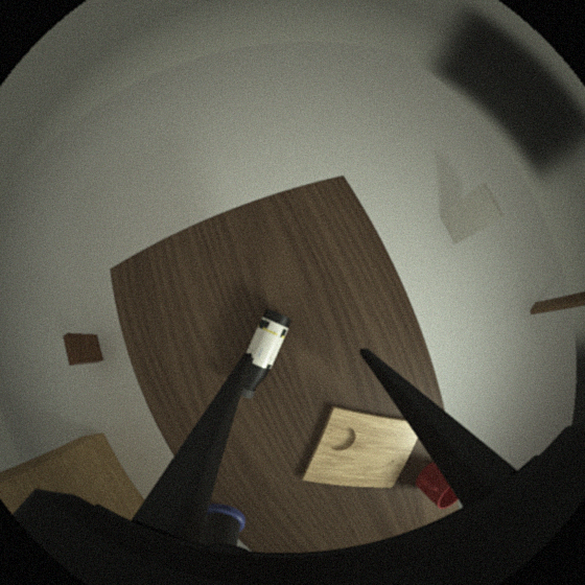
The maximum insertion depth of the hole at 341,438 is 8mm.
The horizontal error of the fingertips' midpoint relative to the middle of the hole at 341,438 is 206mm.
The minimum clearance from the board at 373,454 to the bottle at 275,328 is 127mm.
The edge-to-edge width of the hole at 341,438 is 52mm.
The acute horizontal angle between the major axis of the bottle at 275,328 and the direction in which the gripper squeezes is 65 deg.
